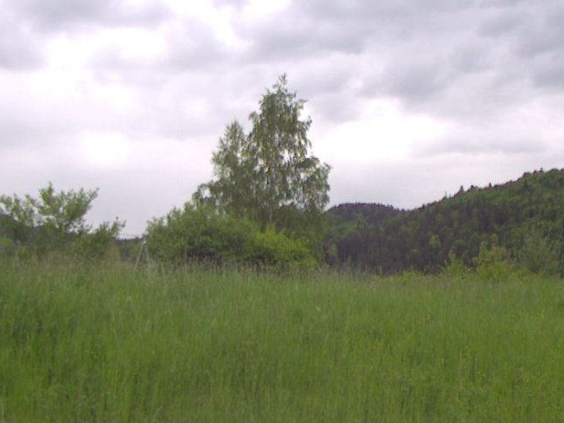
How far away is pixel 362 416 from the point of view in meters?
8.05

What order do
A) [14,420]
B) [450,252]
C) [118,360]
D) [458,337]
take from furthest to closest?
[450,252] → [458,337] → [118,360] → [14,420]

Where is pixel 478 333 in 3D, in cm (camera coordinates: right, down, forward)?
(268, 161, 1180)

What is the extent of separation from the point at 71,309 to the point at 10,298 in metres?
0.81

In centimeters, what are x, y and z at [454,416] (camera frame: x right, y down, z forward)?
(172, 197, 853)

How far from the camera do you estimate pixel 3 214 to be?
15980 mm

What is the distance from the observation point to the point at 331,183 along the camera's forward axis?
4307 cm

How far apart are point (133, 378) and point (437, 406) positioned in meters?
3.54

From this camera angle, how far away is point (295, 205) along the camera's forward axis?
42.2 m

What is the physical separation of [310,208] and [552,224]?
11645mm

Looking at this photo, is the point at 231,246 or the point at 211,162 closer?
the point at 231,246

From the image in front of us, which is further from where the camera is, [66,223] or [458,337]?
[66,223]

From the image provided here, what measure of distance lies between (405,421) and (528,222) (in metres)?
34.0

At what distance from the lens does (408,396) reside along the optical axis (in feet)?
30.0

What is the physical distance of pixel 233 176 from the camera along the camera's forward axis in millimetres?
42574

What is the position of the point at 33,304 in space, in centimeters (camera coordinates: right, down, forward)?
(-252, 90, 854)

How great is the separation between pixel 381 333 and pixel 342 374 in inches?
95.7

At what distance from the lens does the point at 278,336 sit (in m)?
9.76

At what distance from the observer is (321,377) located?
28.7ft

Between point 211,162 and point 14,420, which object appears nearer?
point 14,420

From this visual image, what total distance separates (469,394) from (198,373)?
310 centimetres

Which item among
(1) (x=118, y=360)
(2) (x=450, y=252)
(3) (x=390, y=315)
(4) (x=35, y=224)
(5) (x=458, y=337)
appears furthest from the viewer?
(2) (x=450, y=252)

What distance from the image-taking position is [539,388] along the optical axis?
10241mm
